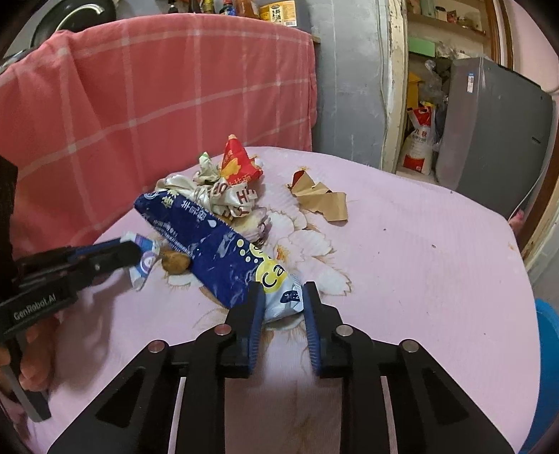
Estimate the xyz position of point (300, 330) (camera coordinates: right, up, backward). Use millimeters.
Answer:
(11, -54, -106)

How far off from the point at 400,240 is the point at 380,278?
4.7cm

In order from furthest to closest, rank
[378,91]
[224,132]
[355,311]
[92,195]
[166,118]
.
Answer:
[378,91] > [224,132] > [166,118] > [92,195] > [355,311]

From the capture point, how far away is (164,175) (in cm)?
28.4

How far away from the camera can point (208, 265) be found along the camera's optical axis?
13.7 centimetres

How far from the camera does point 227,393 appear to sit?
0.269 ft

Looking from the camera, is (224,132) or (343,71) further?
(343,71)

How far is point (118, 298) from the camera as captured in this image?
12.7 centimetres

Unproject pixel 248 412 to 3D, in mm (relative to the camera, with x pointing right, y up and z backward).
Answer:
(-14, -86, -75)

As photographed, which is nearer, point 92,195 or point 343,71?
point 92,195

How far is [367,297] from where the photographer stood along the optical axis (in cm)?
12.0

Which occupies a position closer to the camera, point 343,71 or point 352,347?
point 352,347

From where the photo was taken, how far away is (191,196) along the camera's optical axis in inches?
6.78

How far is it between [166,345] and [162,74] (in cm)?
28.4

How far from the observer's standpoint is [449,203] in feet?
0.646

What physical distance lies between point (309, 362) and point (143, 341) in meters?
0.100

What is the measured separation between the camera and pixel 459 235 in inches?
6.12

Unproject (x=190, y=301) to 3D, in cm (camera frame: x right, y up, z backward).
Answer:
(-5.7, -4.8, -12.7)

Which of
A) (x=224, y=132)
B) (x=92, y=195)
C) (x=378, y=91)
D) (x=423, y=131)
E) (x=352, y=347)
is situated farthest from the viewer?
(x=423, y=131)

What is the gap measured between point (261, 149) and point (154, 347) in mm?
303

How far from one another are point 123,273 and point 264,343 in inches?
5.11

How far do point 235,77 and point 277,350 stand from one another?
0.370 m

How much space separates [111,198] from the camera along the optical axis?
0.688 ft
